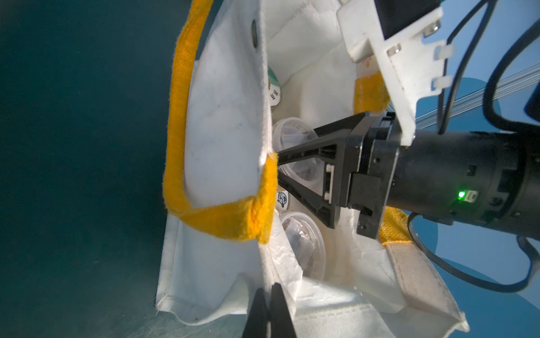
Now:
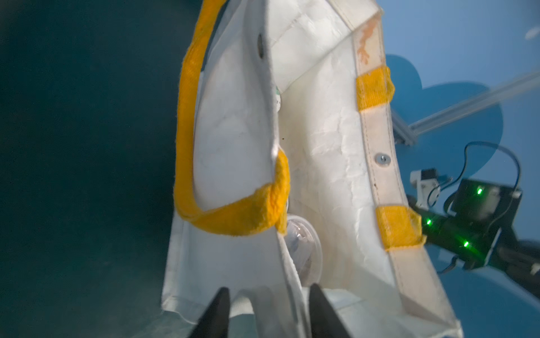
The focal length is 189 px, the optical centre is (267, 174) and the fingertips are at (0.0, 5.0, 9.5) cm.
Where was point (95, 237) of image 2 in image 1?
[85, 235]
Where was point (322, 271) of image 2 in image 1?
[325, 269]
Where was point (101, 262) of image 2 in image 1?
[91, 261]
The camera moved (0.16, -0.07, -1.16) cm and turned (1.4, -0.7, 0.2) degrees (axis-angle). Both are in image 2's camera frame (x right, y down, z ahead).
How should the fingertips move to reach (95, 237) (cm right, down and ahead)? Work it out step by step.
In image 1: (85, 235)
Lens distortion: small
With the camera's turn undone = (85, 235) rotated by (-1.4, 0.7, -0.2) degrees = (88, 240)
Disparity in x = 88 - 95 = -7 px, too small to triangulate
Estimated depth ~ 20.2 cm
Right of the camera ~ -18.4 cm
Down from the camera ~ 6.3 cm
Offset = (right, down, depth) - fingertips = (-18.4, 6.3, 20.2) - (0.0, 5.0, 9.5) = (-18.4, 1.3, 10.7) cm
Between the fingers? no
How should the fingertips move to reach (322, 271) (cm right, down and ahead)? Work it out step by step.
In image 1: (325, 269)
Lens distortion: small
With the camera's turn undone = (325, 269) rotated by (-1.4, 0.7, -0.2) degrees = (329, 275)
Disparity in x = 329 - 322 = 7 px, too small to triangulate
Estimated depth ~ 23.4 cm
Right of the camera ~ 6.8 cm
Down from the camera ~ 11.2 cm
Offset = (right, down, depth) - fingertips = (6.8, 11.2, 23.4) - (0.0, 5.0, 9.5) = (6.8, 6.2, 13.9) cm
Between the fingers? no
